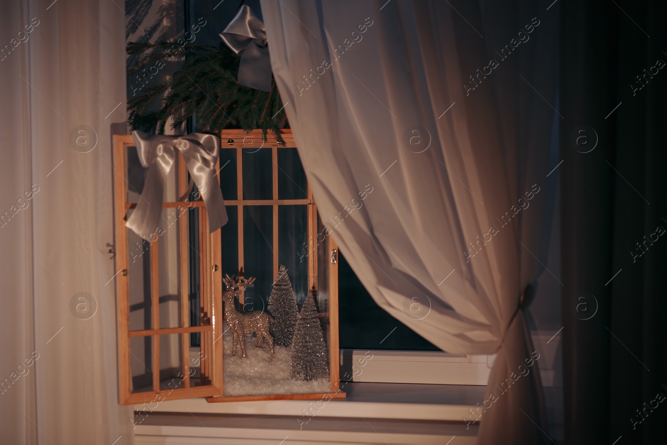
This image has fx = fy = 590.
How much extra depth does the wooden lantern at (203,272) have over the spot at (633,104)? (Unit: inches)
Roughly 10.2 in.
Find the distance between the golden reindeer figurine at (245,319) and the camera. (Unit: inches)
Roughly 45.2 in.
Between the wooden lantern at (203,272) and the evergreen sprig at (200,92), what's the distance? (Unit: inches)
Roughly 13.5 in.
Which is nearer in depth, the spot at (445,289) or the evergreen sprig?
The spot at (445,289).
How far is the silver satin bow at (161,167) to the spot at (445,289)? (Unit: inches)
Roughly 21.1 in.
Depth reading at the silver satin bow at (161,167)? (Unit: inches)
Roughly 41.3 in.
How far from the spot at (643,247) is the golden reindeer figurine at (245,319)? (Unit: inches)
Roughly 27.7 in.
